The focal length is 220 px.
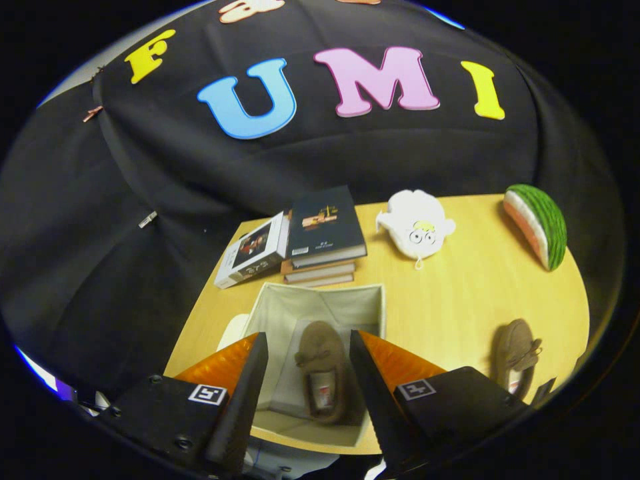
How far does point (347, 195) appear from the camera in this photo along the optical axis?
0.601 meters

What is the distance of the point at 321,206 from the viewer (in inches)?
23.09

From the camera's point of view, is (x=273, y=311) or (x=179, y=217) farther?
(x=179, y=217)

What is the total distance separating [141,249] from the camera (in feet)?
2.350

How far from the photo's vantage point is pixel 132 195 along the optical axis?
70.8 cm

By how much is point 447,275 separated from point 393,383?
0.452 metres

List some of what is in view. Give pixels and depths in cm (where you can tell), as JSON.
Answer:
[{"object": "watermelon slice toy", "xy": [539, 223]}, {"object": "white plush", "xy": [418, 225], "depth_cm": 45.9}, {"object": "box", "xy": [373, 313], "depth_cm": 33.2}]

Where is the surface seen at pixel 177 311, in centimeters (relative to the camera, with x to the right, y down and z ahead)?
(-64.9, 36.7, 79.3)

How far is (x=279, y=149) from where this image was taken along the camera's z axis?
0.683m

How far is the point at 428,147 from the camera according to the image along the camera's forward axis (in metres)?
0.634

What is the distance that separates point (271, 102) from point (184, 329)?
869mm

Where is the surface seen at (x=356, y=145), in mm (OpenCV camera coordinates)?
(124, -362, 663)

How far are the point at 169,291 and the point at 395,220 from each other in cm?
95.7

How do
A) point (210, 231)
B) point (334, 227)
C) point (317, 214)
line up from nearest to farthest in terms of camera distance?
point (334, 227), point (317, 214), point (210, 231)

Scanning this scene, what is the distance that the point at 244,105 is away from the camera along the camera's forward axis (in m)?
0.564

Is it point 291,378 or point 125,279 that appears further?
point 125,279

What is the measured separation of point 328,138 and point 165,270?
916 millimetres

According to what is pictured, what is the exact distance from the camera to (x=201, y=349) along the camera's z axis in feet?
1.492
